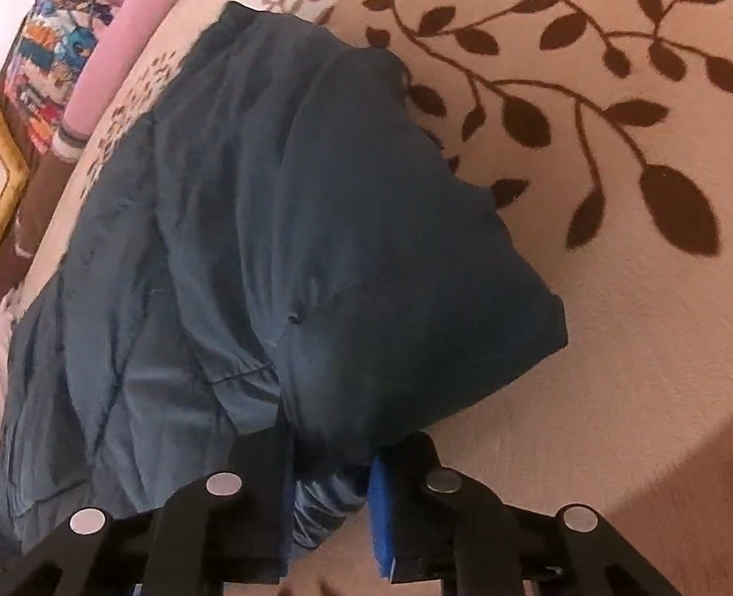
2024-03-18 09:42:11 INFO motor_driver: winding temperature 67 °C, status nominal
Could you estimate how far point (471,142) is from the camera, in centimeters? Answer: 17.6
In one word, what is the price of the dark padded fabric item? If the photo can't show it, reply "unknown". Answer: Unknown
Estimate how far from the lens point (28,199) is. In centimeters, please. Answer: 82.8
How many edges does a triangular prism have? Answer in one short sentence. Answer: A triangular prism has nine edges.
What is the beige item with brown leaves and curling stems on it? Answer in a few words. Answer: A patterned blanket or bed cover
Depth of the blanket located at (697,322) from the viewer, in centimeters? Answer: 10.3
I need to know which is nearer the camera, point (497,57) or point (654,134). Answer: point (654,134)
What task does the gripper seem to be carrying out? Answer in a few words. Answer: Folding or moving a fabric item
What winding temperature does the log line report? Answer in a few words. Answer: 67 °C
